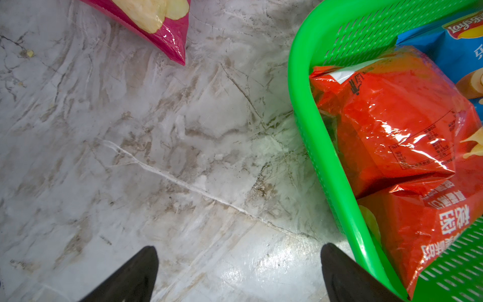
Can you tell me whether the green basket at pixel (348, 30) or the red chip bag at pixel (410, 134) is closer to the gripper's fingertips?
The red chip bag
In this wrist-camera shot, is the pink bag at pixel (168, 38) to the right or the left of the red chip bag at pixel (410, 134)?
Left
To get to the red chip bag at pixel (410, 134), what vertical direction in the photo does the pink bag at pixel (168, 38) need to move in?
Down
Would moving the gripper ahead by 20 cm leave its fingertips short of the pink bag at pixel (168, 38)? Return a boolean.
False
